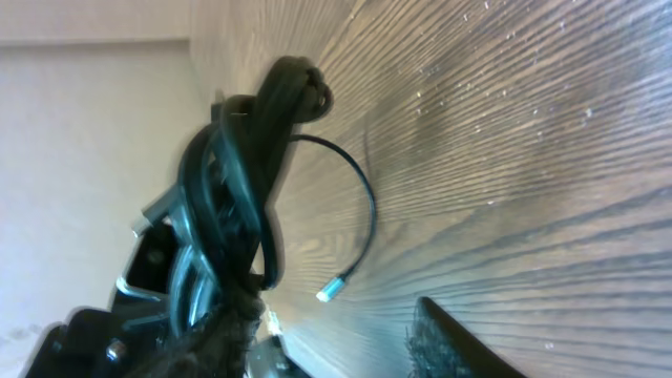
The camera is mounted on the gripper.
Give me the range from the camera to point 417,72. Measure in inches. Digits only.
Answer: 8.5
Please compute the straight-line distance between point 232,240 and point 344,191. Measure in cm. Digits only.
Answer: 23.9
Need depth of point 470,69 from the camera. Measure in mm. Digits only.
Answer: 182
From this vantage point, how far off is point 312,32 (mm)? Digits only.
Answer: 313
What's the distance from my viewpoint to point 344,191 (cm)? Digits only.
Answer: 33.7
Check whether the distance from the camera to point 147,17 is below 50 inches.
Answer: yes
